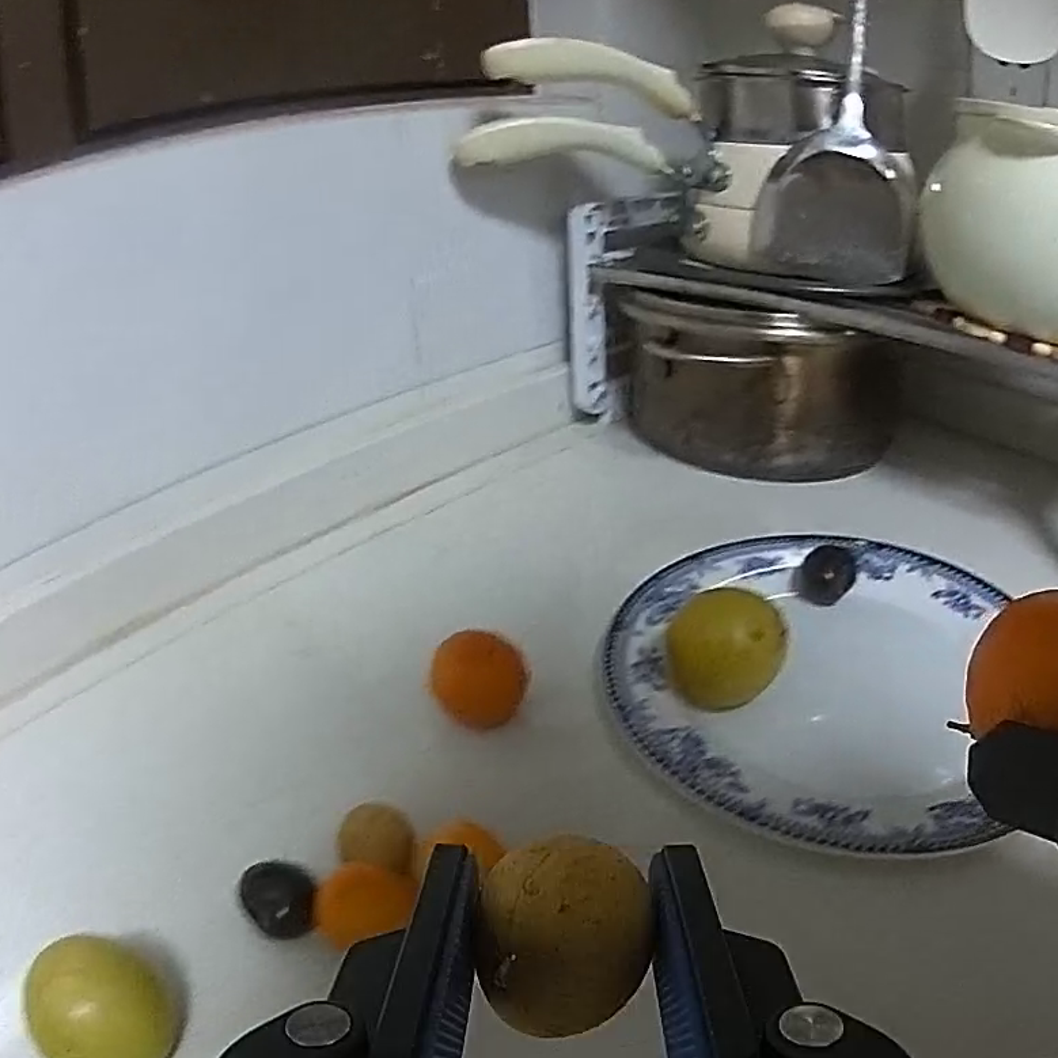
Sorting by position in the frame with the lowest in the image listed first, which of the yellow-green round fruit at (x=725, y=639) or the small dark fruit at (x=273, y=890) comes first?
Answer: the small dark fruit
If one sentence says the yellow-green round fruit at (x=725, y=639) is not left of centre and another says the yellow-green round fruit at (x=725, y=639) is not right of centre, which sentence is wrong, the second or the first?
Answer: the second
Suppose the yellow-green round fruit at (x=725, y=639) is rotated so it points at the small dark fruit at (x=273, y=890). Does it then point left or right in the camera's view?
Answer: left
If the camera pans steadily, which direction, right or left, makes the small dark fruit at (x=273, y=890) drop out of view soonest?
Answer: right
